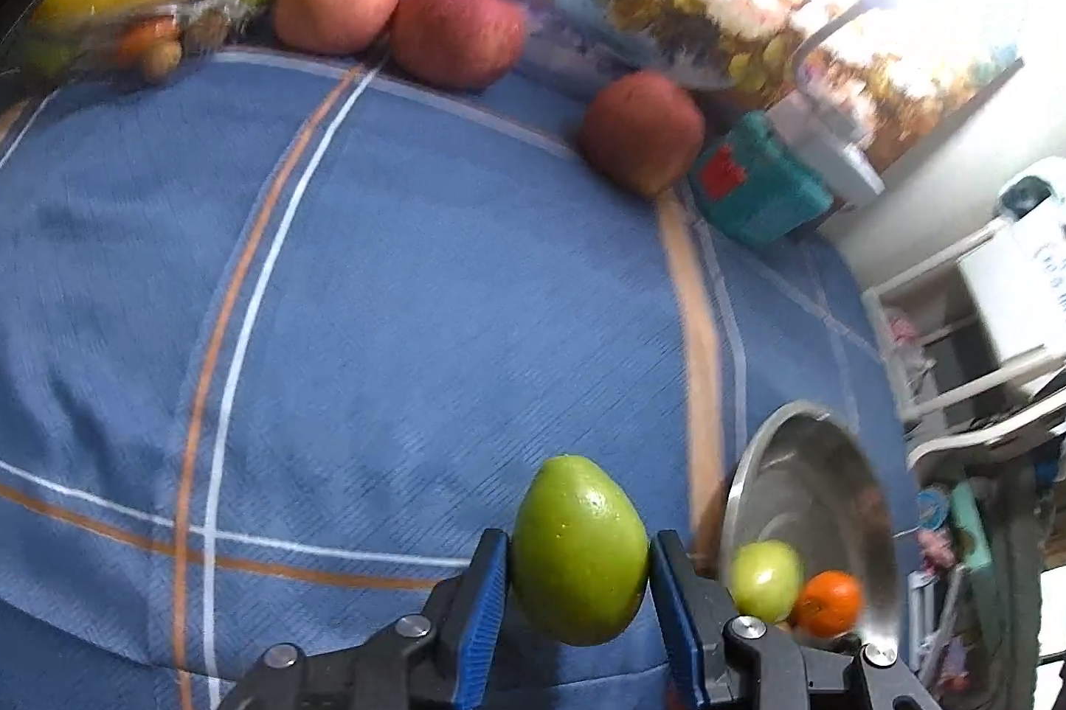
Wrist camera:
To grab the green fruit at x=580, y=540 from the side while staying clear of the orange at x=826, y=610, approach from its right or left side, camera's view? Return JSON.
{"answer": "left"}
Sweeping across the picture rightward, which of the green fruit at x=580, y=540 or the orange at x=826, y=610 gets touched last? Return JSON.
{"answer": "the orange"}
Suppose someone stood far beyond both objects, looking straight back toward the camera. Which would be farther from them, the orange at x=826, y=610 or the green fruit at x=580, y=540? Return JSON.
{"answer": "the green fruit"}
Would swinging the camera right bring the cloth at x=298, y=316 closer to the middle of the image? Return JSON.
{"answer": "no"}
